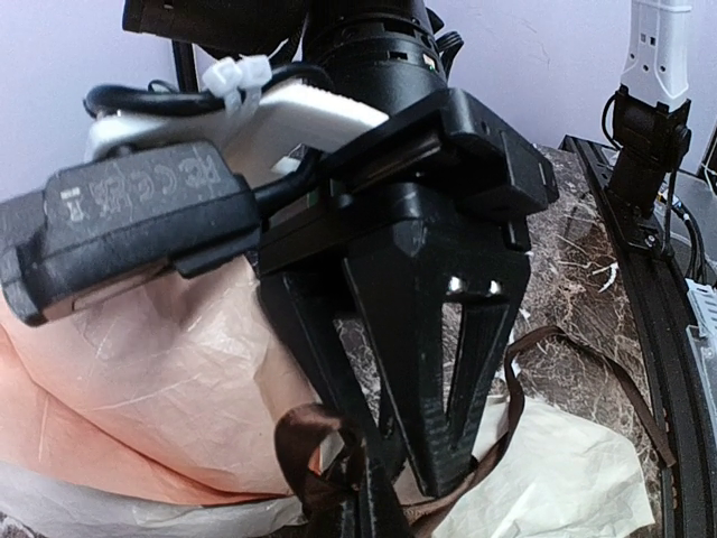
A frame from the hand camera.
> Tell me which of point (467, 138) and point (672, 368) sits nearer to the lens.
It's point (467, 138).
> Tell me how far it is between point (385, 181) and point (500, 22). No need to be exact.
They're about 22 inches apart.
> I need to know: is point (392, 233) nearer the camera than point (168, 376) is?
yep
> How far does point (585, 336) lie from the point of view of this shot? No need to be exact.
I'd say 10 inches.
